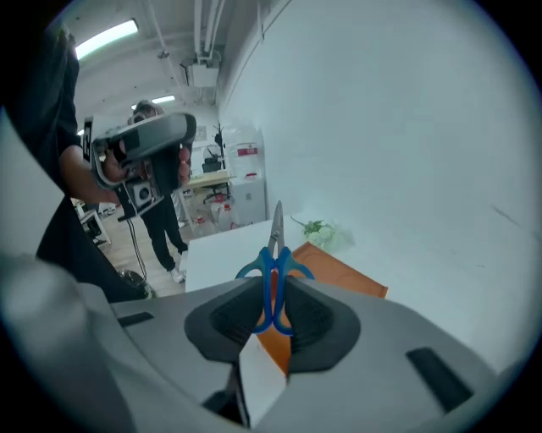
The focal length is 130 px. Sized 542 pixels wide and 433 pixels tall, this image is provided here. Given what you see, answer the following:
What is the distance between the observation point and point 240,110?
1241 mm

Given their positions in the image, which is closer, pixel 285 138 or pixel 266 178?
pixel 285 138

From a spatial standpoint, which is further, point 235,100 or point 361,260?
point 235,100

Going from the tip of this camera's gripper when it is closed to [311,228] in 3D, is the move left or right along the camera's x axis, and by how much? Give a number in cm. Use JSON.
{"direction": "right", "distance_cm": 14.3}

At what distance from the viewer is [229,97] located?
1607 mm

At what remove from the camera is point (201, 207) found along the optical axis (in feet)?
7.82

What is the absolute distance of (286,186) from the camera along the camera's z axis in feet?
2.49

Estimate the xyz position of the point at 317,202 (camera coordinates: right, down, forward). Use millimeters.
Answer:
(201, -53, 559)

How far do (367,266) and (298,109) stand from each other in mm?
705

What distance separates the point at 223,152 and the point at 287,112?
207.5cm

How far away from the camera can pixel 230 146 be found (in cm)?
86.9

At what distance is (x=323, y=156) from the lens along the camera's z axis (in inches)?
18.24

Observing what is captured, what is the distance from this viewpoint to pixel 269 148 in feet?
2.75

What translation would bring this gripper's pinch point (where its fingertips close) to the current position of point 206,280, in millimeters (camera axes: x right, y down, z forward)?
(-178, 132, 204)

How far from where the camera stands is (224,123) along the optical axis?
7.398 ft

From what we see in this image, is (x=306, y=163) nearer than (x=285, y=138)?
Yes

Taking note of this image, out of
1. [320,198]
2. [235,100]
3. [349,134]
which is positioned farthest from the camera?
[235,100]

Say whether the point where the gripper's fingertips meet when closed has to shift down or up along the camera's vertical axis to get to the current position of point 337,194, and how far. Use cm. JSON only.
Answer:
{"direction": "up", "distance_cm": 12.6}

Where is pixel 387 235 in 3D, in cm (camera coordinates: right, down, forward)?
(34.5, 6.4, 30.7)

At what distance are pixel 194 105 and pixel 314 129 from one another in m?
4.41

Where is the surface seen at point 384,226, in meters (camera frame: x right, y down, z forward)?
(0.335, 0.036, 0.314)

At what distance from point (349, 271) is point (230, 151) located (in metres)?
1.01

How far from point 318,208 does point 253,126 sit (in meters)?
0.80

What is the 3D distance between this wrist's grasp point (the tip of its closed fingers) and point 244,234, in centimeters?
40.4

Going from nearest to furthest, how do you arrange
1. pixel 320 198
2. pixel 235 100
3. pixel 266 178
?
pixel 320 198 → pixel 266 178 → pixel 235 100

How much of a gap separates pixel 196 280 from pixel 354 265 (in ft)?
1.55

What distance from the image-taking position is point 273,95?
621mm
